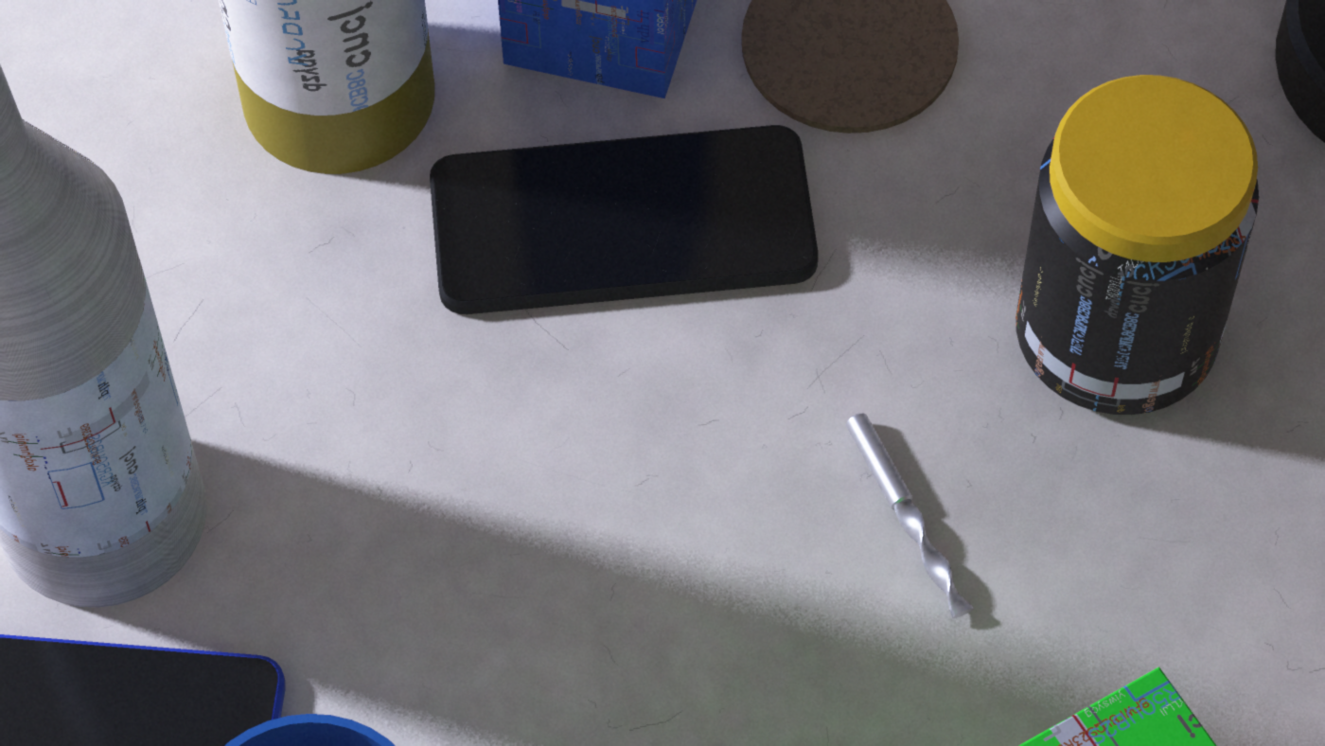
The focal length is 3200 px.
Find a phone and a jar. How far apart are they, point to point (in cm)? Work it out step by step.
Phone: pixel (622, 220), depth ≈ 121.8 cm
Jar: pixel (1137, 243), depth ≈ 108.2 cm
Offset in the image plane ≈ 17.6 cm
Depth offset = 121.8 − 108.2 = 13.6 cm
Total distance = √(offset in the image plane² + depth offset²) = √(17.6² + 13.6²) = 22.2 cm
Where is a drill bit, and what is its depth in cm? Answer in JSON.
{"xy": [905, 508], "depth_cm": 115.7}
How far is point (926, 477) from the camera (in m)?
1.171
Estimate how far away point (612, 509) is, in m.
1.165
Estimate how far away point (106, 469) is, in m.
1.068
